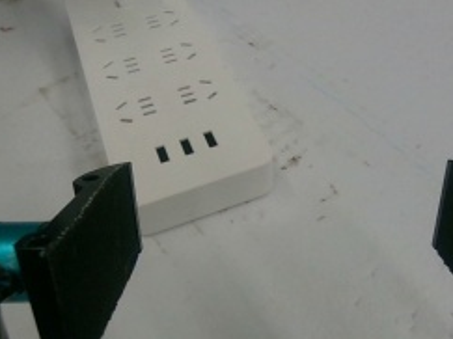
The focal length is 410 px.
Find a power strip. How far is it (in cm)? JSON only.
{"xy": [174, 118], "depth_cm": 23.9}
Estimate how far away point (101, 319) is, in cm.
8.8
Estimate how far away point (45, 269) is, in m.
0.071
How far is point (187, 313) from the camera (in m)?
0.205
